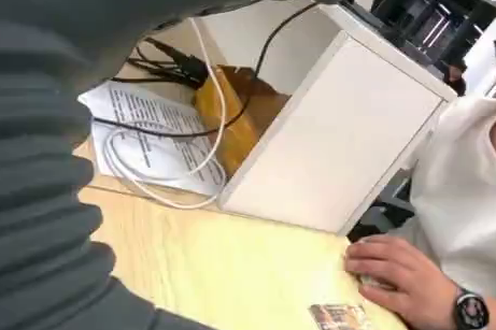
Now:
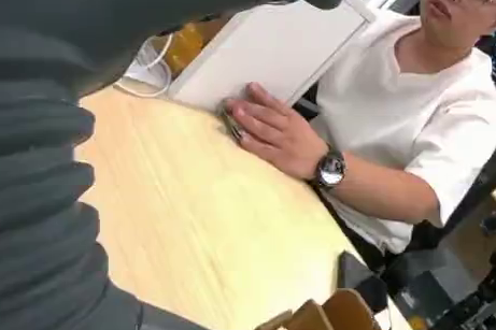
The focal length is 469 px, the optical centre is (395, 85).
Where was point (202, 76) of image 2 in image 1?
[257, 176]
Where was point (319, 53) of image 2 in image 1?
[392, 141]
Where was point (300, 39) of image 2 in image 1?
[368, 126]
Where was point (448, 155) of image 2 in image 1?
out of view
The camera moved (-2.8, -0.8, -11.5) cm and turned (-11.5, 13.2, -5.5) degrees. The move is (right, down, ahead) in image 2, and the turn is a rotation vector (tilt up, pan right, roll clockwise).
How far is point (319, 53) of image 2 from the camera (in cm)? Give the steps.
In image 1: (392, 141)
Lens distortion: small
Corrected for the turn = (392, 141) rotated by (11.5, -13.2, 5.5) degrees = (281, 41)
Shift in x = 281 − 319 = -38 px
Pixels from centre = 281 − 395 = -114 px
Depth = (focal length × move right − pixels from centre × move ahead) / shift = (469 × (-2.8) − (-114) × (-11.5)) / (-38) = (-1313.2 − 1311) / (-38) = -2624.2 / (-38) = 69.1 cm
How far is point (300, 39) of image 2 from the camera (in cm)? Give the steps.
In image 1: (368, 126)
Lens distortion: small
Corrected for the turn = (368, 126) rotated by (11.5, -13.2, 5.5) degrees = (256, 23)
Shift in x = 256 − 300 = -44 px
Pixels from centre = 256 − 395 = -139 px
Depth = (focal length × move right − pixels from centre × move ahead) / shift = (469 × (-2.8) − (-139) × (-11.5)) / (-44) = (-1313.2 − 1598.5) / (-44) = -2911.7 / (-44) = 66.2 cm
